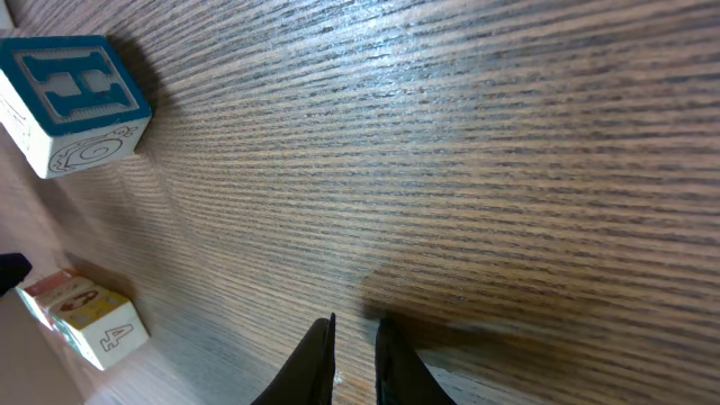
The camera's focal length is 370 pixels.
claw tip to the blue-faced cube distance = 9.9 centimetres
